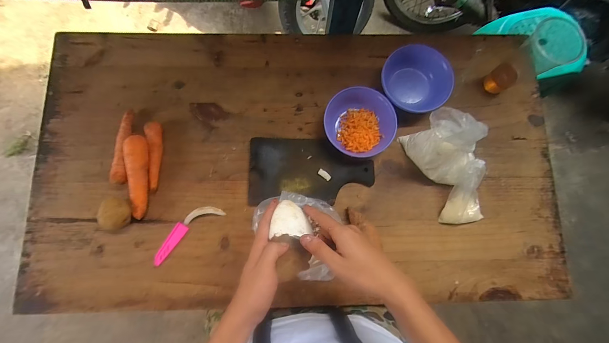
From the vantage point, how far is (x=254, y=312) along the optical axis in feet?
1.03

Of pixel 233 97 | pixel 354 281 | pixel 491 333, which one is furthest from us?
pixel 491 333

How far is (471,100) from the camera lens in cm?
65.9

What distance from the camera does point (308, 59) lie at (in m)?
0.63

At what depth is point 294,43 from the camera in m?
0.64

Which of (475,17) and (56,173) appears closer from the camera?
(56,173)

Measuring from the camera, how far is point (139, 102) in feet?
1.94

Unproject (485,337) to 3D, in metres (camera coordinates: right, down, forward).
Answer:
(0.997, 0.913, 1.447)

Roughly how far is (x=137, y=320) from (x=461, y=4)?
238.9 cm

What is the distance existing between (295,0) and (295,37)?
0.94 m

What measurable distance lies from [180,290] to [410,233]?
48.6cm

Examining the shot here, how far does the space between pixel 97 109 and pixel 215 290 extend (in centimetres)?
47.7

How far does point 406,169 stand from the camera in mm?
585

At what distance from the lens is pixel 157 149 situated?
0.56 m

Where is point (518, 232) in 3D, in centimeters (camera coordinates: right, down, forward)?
(47.5, 13.5, 58.4)

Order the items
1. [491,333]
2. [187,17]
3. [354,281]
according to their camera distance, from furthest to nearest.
[187,17], [491,333], [354,281]

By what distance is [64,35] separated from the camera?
0.64 meters

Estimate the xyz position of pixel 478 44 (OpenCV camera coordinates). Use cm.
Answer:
(45.2, -33.1, 68.5)

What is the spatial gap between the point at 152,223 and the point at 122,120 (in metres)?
0.23

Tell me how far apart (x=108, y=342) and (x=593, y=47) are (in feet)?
10.94

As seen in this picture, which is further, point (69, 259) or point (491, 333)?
point (491, 333)

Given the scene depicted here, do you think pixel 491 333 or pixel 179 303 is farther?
pixel 491 333

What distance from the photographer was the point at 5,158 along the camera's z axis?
1418 mm
